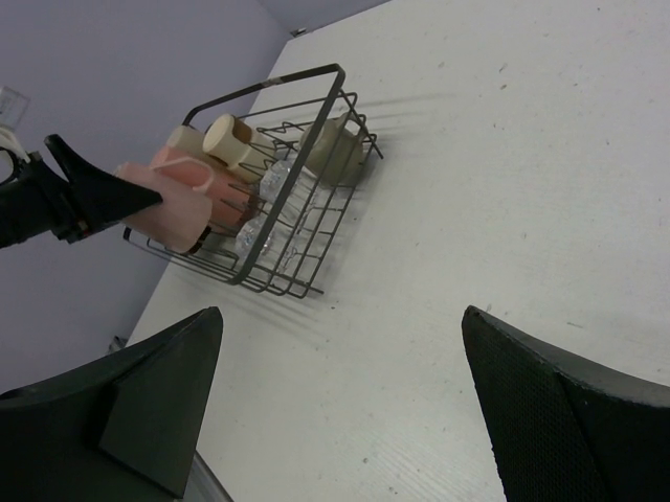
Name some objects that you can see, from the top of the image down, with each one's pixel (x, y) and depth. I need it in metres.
beige mug: [247, 153], 0.580 m
beige mug: [336, 155], 0.451 m
clear glass: [302, 195], 0.470 m
black wire dish rack: [287, 253], 0.502 m
clear glass: [270, 255], 0.465 m

